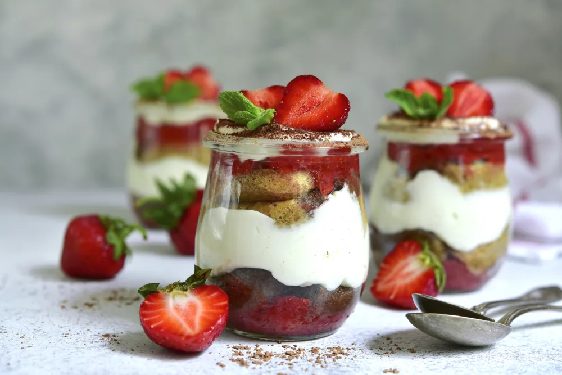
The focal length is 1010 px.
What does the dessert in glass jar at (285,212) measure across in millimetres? Roughly 68 millimeters.
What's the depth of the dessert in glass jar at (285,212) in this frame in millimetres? Roughly 411 millimeters.
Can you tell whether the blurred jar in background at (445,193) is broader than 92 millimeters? No.
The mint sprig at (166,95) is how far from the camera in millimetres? Roughly 650 millimeters.
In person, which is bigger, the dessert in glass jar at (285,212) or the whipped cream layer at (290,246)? The dessert in glass jar.
